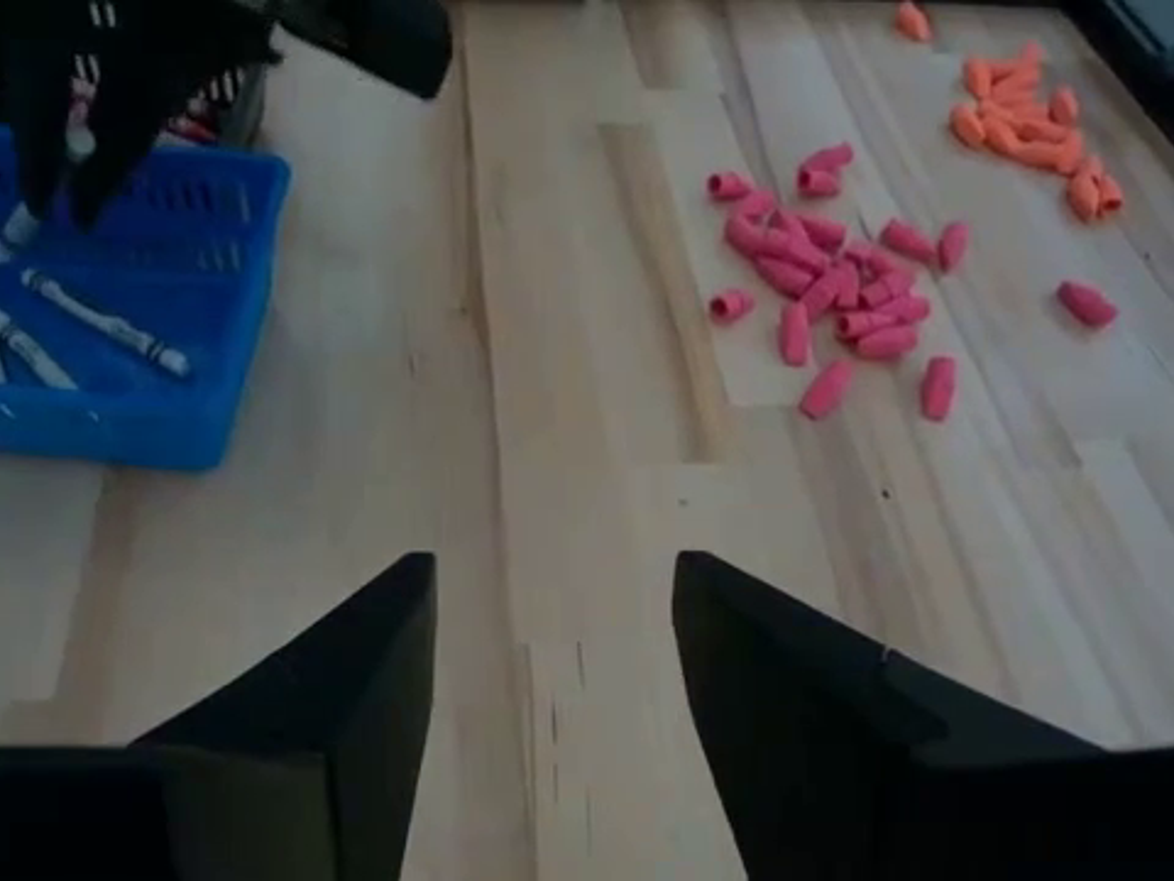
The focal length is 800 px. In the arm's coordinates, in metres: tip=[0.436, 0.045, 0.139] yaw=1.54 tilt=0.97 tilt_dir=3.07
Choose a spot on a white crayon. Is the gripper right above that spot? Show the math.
White crayon: at (3, 326)
Where the gripper would land: (489, 798)
Error right in the image: about -0.183 m
Error up in the image: about 0.155 m
Image right, in the arm's axes = (cos(yaw), sin(yaw)) = (cos(1.54), sin(1.54)) = (0.031, 1.000)
Image up, in the arm's axes = (-sin(yaw), cos(yaw)) = (-1.000, 0.031)
Move = error right * image right + error up * image up = -0.183 * (0.031, 1.000) + 0.155 * (-1.000, 0.031) = (-0.161, -0.178) m
New position = tip + move = (0.436, 0.045) + (-0.161, -0.178) = (0.275, -0.133) m
Length of the move = sqrt((-0.161)^2 + (-0.178)^2) = 0.240 m
Lined up (within 0.02 m)? 0.240 >= 0.02, so no
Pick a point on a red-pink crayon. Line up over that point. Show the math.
Red-pink crayon: at (825, 395)
Where the gripper would land: (489, 798)
Error right in the image: about 0.131 m
Error up in the image: about 0.149 m
Image right, in the arm's axes = (cos(yaw), sin(yaw)) = (cos(1.54), sin(1.54)) = (0.031, 1.000)
Image up, in the arm's axes = (-sin(yaw), cos(yaw)) = (-1.000, 0.031)
Move = error right * image right + error up * image up = 0.131 * (0.031, 1.000) + 0.149 * (-1.000, 0.031) = (-0.145, 0.136) m
New position = tip + move = (0.436, 0.045) + (-0.145, 0.136) = (0.291, 0.181) m
Length of the move = sqrt((-0.145)^2 + 0.136^2) = 0.199 m
Lined up before the move (within 0.02 m)? 0.199 >= 0.02, so no
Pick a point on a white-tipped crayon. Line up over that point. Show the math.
White-tipped crayon: at (113, 326)
Where the gripper would land: (489, 798)
Error right in the image: about -0.144 m
Error up in the image: about 0.159 m
Image right, in the arm's axes = (cos(yaw), sin(yaw)) = (cos(1.54), sin(1.54)) = (0.031, 1.000)
Image up, in the arm's axes = (-sin(yaw), cos(yaw)) = (-1.000, 0.031)
Move = error right * image right + error up * image up = -0.144 * (0.031, 1.000) + 0.159 * (-1.000, 0.031) = (-0.163, -0.139) m
New position = tip + move = (0.436, 0.045) + (-0.163, -0.139) = (0.273, -0.094) m
Length of the move = sqrt((-0.163)^2 + (-0.139)^2) = 0.214 m
Lined up before the move (within 0.02 m)? 0.214 >= 0.02, so no
